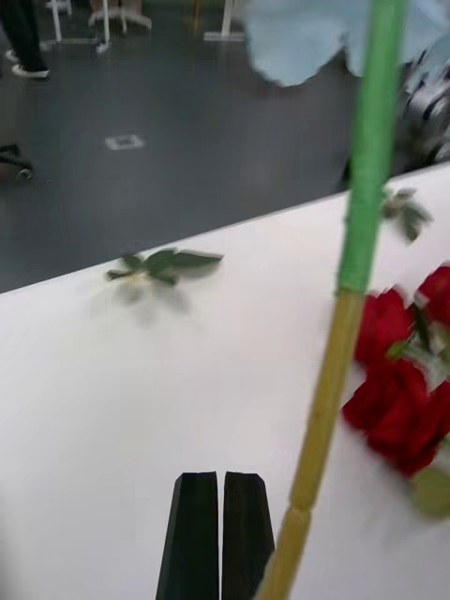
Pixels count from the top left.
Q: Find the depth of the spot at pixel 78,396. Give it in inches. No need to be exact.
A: Its depth is about 13 inches.
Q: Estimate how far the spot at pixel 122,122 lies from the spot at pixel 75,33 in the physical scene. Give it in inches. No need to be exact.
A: About 86 inches apart.
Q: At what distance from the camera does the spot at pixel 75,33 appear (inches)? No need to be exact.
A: Roughly 148 inches from the viewpoint.
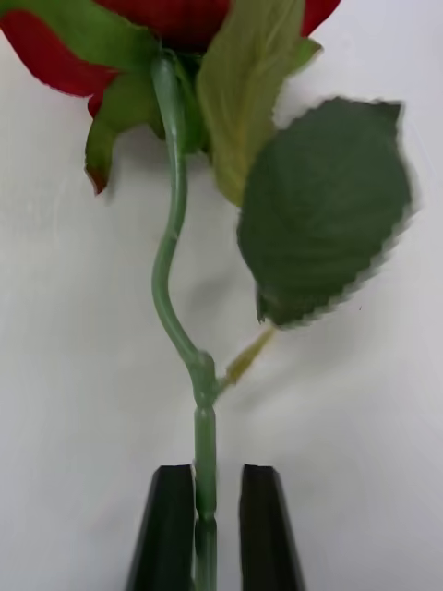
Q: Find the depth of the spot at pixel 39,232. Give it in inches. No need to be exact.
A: Its depth is about 5 inches.
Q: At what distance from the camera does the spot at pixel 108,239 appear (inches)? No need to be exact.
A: Roughly 5 inches from the viewpoint.
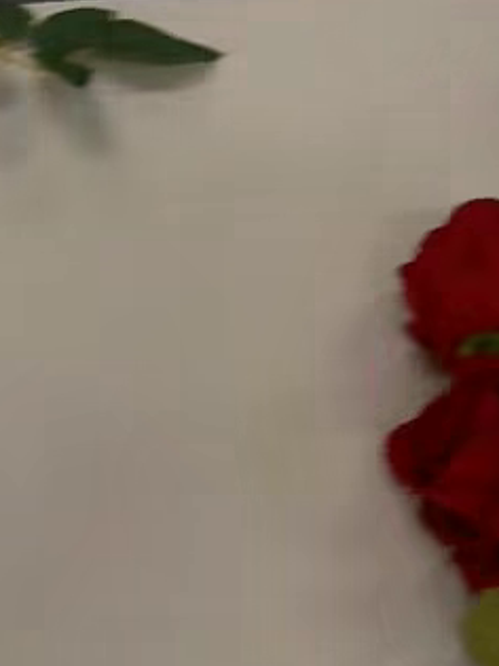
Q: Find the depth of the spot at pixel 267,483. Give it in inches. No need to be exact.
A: Its depth is about 13 inches.
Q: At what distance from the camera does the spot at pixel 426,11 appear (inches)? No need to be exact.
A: Roughly 22 inches from the viewpoint.
